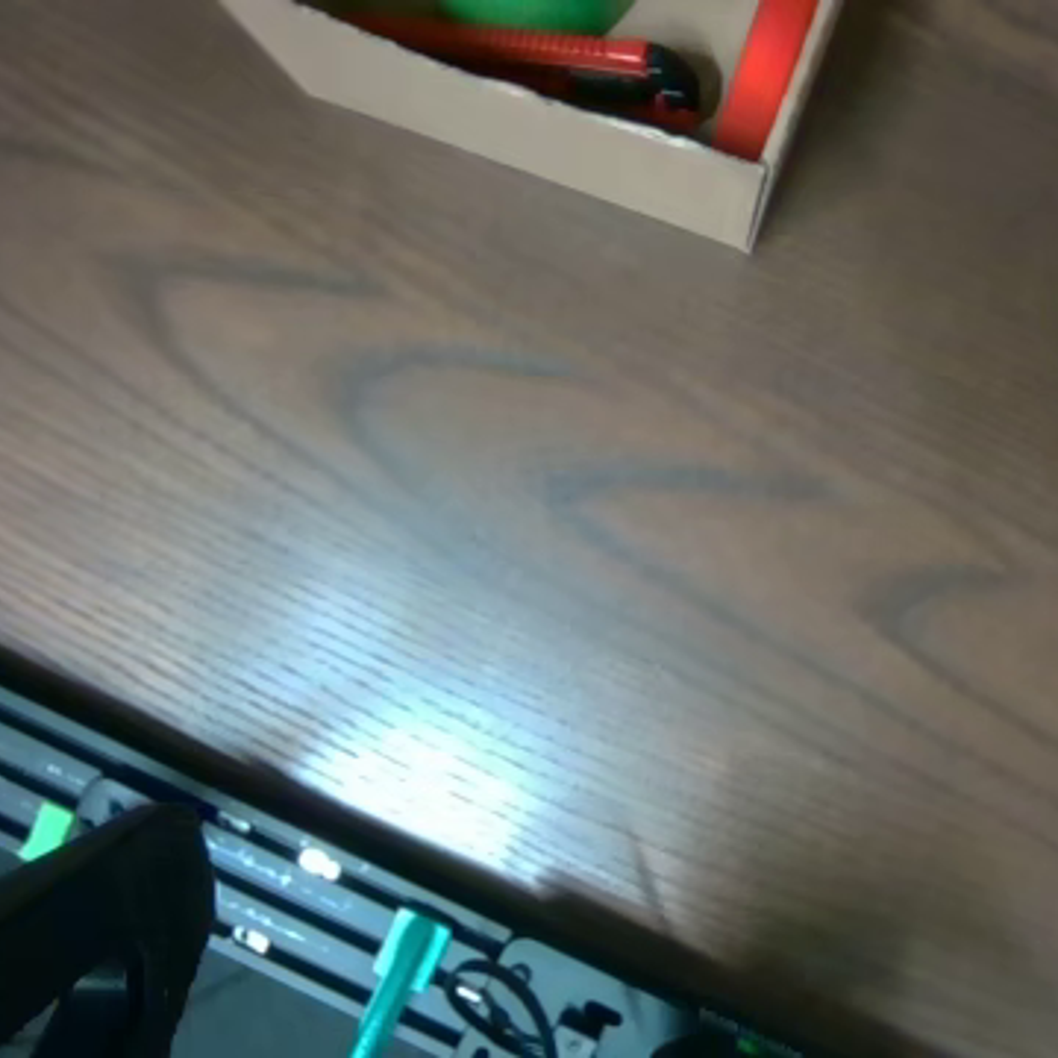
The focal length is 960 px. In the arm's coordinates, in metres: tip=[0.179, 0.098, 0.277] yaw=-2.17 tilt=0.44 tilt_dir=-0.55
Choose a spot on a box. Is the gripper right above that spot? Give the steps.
Box: at (615, 160)
Where the gripper would land: (673, 618)
Error right in the picture ≈ -0.019 m
Error up in the picture ≈ 0.158 m
Picture right, in the arm's axes = (cos(yaw), sin(yaw)) = (cos(-2.17), sin(-2.17)) = (-0.564, -0.826)
Picture up, in the arm's axes = (-sin(yaw), cos(yaw)) = (0.826, -0.564)
Move = error right × picture right + error up × picture up = -0.019 × (-0.564, -0.826) + 0.158 × (0.826, -0.564) = (0.141, -0.073) m
New position = tip + move = (0.179, 0.098) + (0.141, -0.073) = (0.320, 0.025) m
Distance to move = √(0.141² + (-0.073)²) = 0.159 m
Lined up (within 0.02 m)? 0.159 ≥ 0.02, so no
